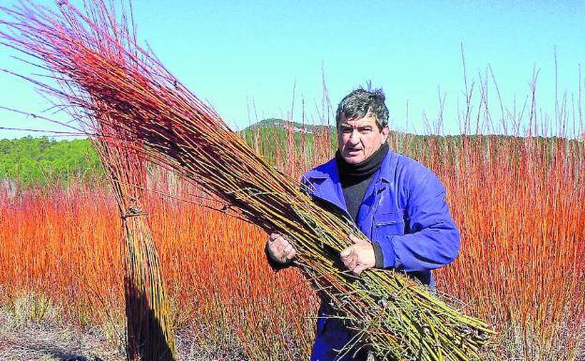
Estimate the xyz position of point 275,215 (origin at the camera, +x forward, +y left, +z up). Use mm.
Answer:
(1872, 58, -116)

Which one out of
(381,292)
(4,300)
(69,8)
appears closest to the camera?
(381,292)

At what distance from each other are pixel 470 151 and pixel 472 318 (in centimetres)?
206

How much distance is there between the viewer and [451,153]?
3902 millimetres

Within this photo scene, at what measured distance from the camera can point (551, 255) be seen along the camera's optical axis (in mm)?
3525

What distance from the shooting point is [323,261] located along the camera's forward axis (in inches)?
72.5

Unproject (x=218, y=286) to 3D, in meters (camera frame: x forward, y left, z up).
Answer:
(4.20, 0.55, -0.80)

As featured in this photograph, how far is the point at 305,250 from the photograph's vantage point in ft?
6.08

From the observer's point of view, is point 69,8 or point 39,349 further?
point 39,349

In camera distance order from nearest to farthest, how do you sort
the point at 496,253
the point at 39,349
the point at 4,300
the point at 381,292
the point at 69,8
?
the point at 381,292 < the point at 69,8 < the point at 496,253 < the point at 39,349 < the point at 4,300

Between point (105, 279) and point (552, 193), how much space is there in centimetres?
353

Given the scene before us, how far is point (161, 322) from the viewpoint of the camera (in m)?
2.99

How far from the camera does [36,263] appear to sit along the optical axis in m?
5.91

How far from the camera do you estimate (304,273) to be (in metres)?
1.94

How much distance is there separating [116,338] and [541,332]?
10.2 ft

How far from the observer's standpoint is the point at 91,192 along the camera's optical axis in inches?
254

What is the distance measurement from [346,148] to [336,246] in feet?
1.11

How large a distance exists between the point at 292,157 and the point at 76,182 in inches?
177

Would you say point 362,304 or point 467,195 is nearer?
point 362,304

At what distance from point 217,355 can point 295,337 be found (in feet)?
2.57

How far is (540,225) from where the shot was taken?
346 centimetres

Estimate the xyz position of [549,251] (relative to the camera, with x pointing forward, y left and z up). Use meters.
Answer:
(3.52, -1.62, -0.45)

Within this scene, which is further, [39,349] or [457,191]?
[39,349]
